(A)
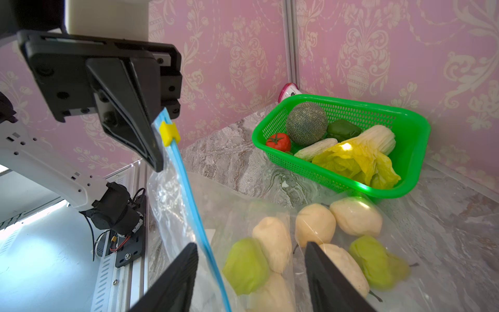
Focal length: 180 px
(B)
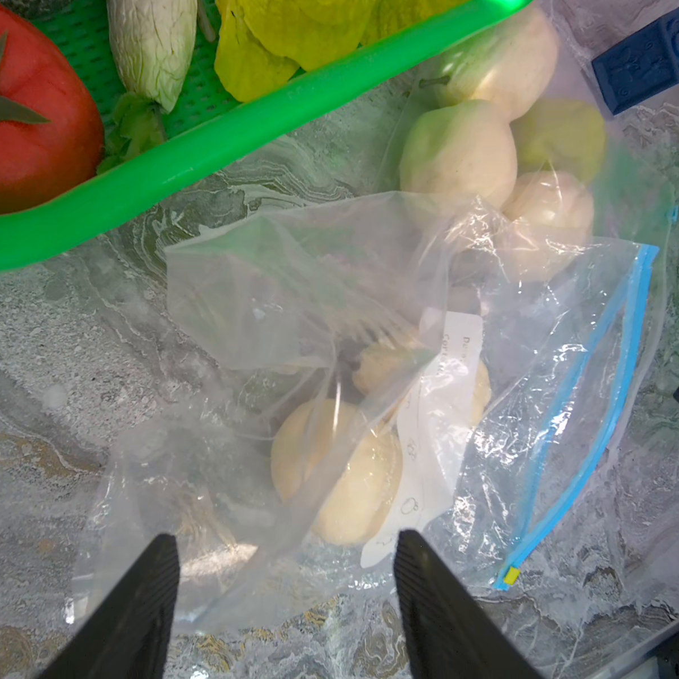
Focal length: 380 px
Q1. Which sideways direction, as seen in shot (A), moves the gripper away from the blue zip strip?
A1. right

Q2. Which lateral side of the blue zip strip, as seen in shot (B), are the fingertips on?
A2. left

